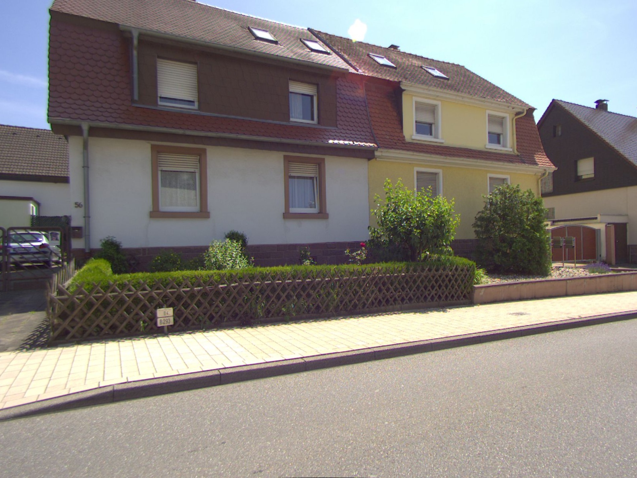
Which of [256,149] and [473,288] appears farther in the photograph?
[256,149]

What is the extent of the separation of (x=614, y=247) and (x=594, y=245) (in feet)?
6.67

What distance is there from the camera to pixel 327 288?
7258 mm

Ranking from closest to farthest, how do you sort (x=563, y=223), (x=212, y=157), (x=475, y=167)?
(x=212, y=157) → (x=475, y=167) → (x=563, y=223)

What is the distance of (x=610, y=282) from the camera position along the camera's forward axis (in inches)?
458

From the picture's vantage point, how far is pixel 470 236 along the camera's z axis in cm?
1487

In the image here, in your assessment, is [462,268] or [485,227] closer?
[462,268]

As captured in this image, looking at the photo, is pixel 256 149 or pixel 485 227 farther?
pixel 485 227

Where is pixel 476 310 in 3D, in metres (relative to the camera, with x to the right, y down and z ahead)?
(3.18, 1.38, 7.83)

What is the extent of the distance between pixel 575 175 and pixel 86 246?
25.0 metres

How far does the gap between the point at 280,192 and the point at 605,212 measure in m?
17.8

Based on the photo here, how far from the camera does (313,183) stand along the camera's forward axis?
12413 mm

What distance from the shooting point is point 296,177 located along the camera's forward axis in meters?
12.4

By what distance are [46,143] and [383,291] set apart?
26594mm

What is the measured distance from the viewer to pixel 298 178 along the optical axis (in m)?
12.4

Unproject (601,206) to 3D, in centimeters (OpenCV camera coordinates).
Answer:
(1569, -172, 2143)

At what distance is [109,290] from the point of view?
583cm

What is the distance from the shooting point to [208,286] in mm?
6311

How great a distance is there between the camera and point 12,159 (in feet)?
75.9

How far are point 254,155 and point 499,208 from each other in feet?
25.9

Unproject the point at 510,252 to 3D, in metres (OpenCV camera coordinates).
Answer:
(6.12, 0.41, 12.37)

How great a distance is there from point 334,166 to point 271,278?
20.9ft

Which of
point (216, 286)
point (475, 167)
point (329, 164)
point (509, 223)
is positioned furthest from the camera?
point (475, 167)
